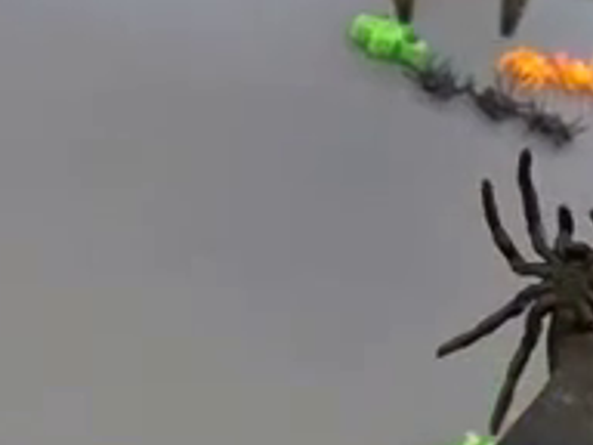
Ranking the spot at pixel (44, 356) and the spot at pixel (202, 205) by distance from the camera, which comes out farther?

The spot at pixel (202, 205).

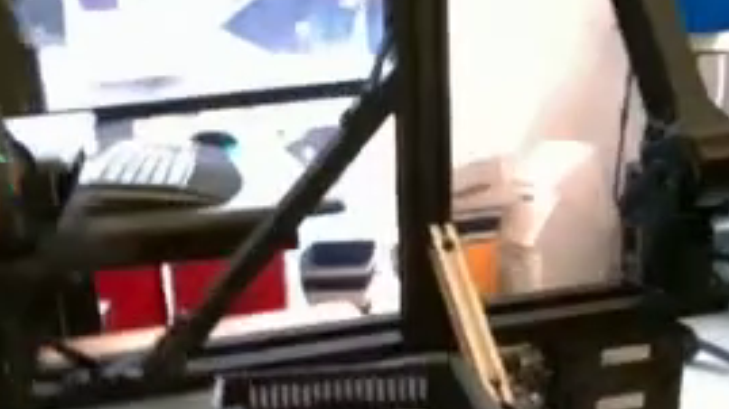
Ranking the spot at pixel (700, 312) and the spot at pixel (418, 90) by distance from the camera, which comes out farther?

The spot at pixel (700, 312).

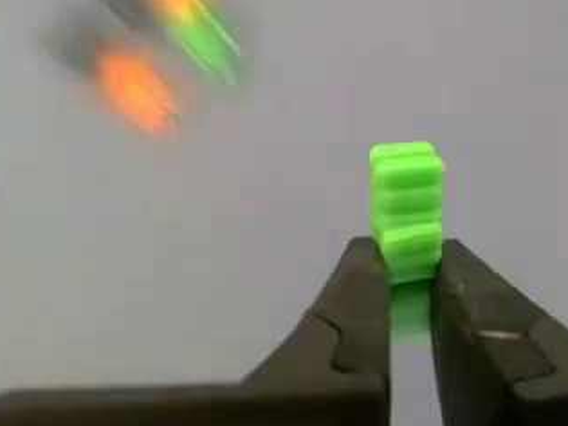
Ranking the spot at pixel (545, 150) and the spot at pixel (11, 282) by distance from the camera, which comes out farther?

The spot at pixel (11, 282).

